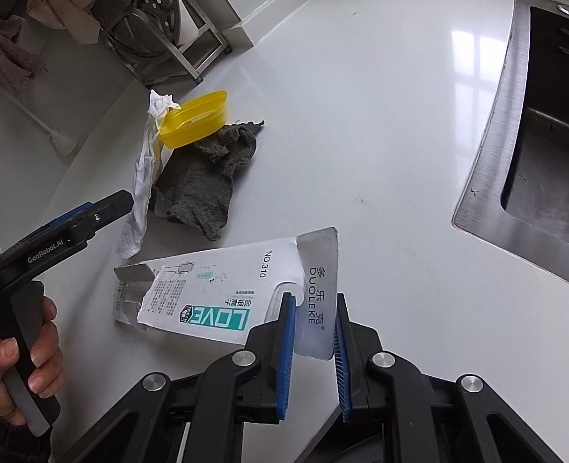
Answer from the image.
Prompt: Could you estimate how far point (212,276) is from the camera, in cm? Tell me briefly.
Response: 14.5 centimetres or so.

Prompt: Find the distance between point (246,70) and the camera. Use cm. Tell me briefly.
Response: Approximately 32.1 centimetres.

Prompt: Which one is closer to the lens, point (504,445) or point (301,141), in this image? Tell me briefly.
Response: Point (504,445) is the nearer one.

